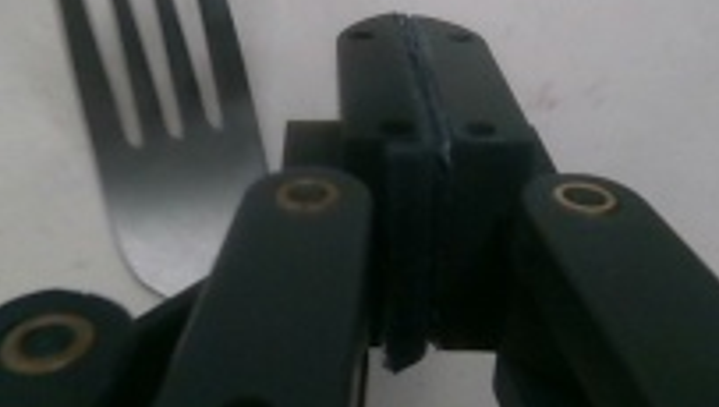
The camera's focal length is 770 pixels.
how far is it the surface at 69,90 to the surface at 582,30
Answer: 8 cm
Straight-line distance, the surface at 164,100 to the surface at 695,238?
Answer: Around 9 cm.
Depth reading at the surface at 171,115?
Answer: Maybe 11 cm.
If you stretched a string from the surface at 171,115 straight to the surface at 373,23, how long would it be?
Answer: Just about 3 cm.
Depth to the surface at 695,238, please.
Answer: I'd say 13 cm.
